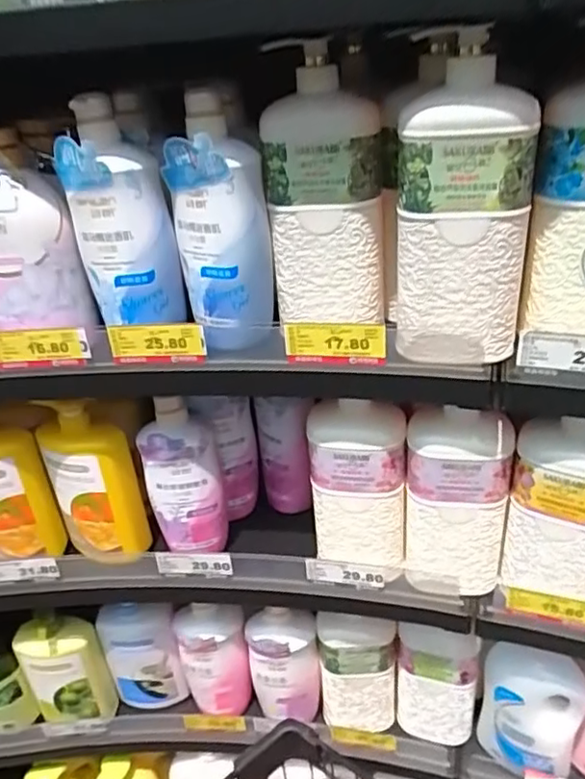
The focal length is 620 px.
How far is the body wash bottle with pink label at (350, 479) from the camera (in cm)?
68.3
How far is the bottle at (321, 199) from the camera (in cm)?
56.6
